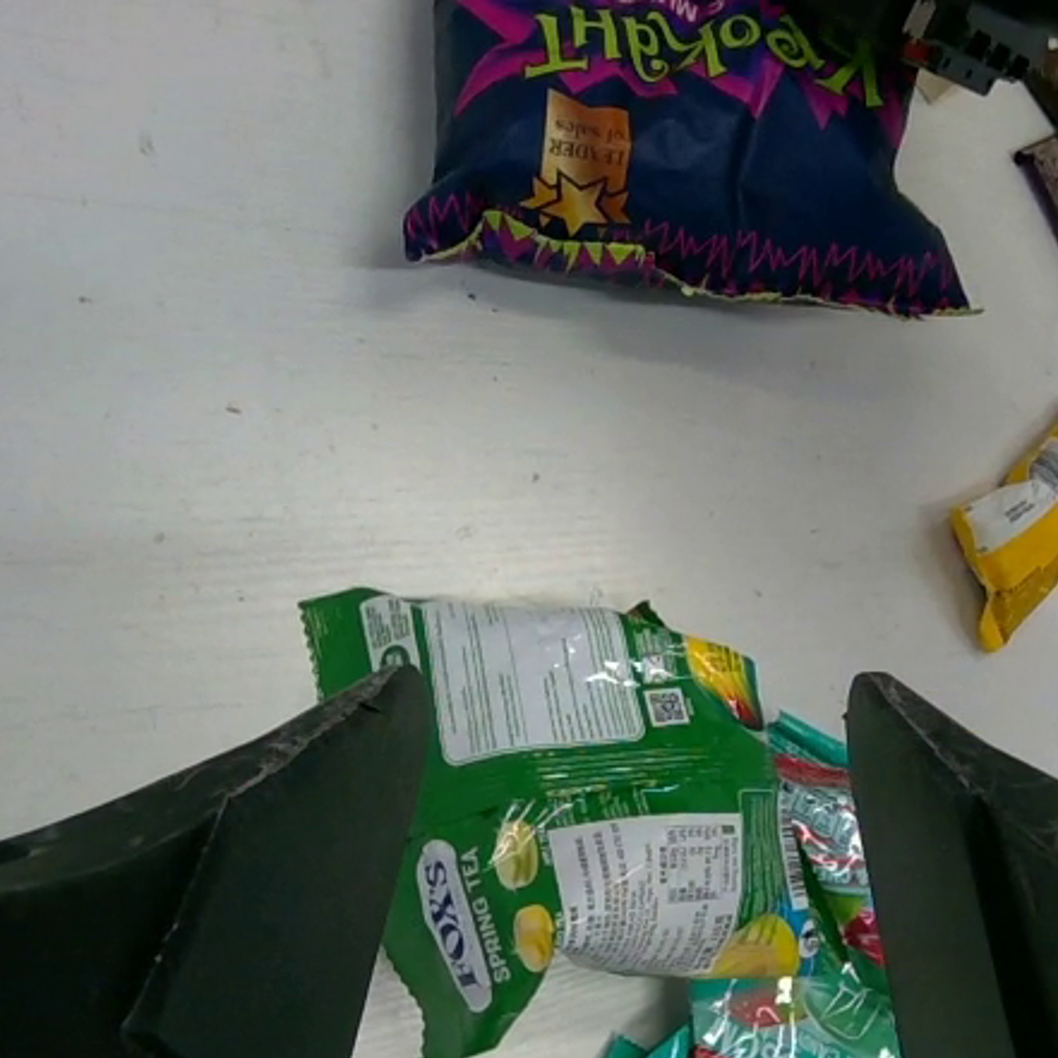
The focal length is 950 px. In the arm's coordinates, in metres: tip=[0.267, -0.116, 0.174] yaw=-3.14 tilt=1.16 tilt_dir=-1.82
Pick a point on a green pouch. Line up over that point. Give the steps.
Green pouch: pixel (552, 804)
Spot straight below the gripper: (388, 735)
Error right in the picture ≈ 0.032 m
Error up in the picture ≈ -0.019 m
Picture right, in the arm's axes = (cos(yaw), sin(yaw)) = (cos(-3.14), sin(-3.14)) = (-1.000, -0.002)
Picture up, in the arm's axes = (-sin(yaw), cos(yaw)) = (0.002, -1.000)
Move = error right * picture right + error up * picture up = 0.032 * (-1.000, -0.002) + (-0.019) * (0.002, -1.000) = (-0.032, 0.019) m
New position = tip + move = (0.267, -0.116) + (-0.032, 0.019) = (0.235, -0.097) m
Length of the move = sqrt((-0.032)^2 + 0.019^2) = 0.037 m
Lined up before moving (within 0.02 m)? 0.037 >= 0.02, so no
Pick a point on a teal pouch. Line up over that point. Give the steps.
Teal pouch: pixel (816, 1032)
Spot straight below the gripper: (388, 735)
Error right in the picture ≈ 0.142 m
Error up in the picture ≈ -0.094 m
Picture right, in the arm's axes = (cos(yaw), sin(yaw)) = (cos(-3.14), sin(-3.14)) = (-1.000, -0.002)
Picture up, in the arm's axes = (-sin(yaw), cos(yaw)) = (0.002, -1.000)
Move = error right * picture right + error up * picture up = 0.142 * (-1.000, -0.002) + (-0.094) * (0.002, -1.000) = (-0.142, 0.094) m
New position = tip + move = (0.267, -0.116) + (-0.142, 0.094) = (0.125, -0.022) m
Length of the move = sqrt((-0.142)^2 + 0.094^2) = 0.170 m
Lined up before moving (within 0.02 m)? 0.170 >= 0.02, so no
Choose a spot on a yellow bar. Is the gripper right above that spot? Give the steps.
Yellow bar: pixel (1044, 512)
Spot straight below the gripper: (388, 735)
Error right in the picture ≈ 0.262 m
Error up in the picture ≈ 0.102 m
Picture right, in the arm's axes = (cos(yaw), sin(yaw)) = (cos(-3.14), sin(-3.14)) = (-1.000, -0.002)
Picture up, in the arm's axes = (-sin(yaw), cos(yaw)) = (0.002, -1.000)
Move = error right * picture right + error up * picture up = 0.262 * (-1.000, -0.002) + 0.102 * (0.002, -1.000) = (-0.262, -0.103) m
New position = tip + move = (0.267, -0.116) + (-0.262, -0.103) = (0.005, -0.219) m
Length of the move = sqrt((-0.262)^2 + (-0.103)^2) = 0.282 m
Lined up (within 0.02 m)? 0.282 >= 0.02, so no
